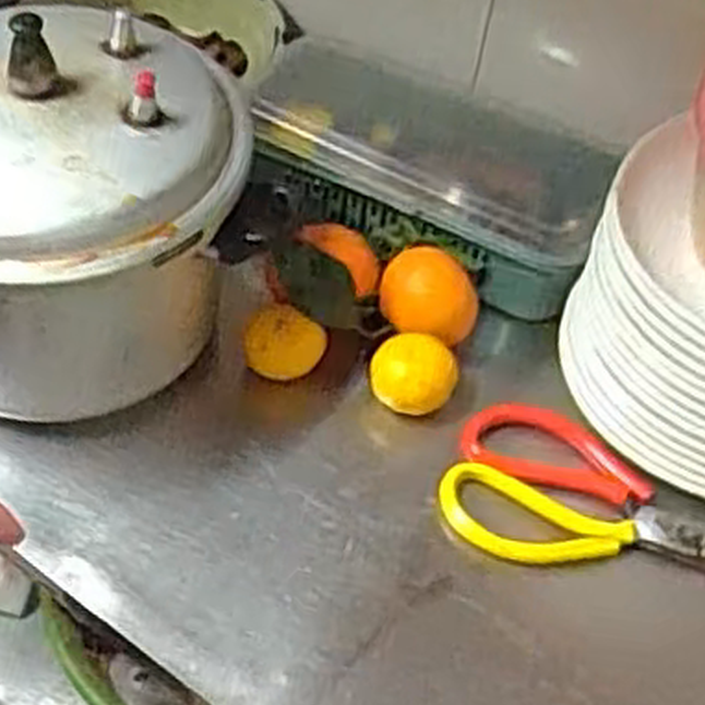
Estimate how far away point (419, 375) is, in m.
0.683
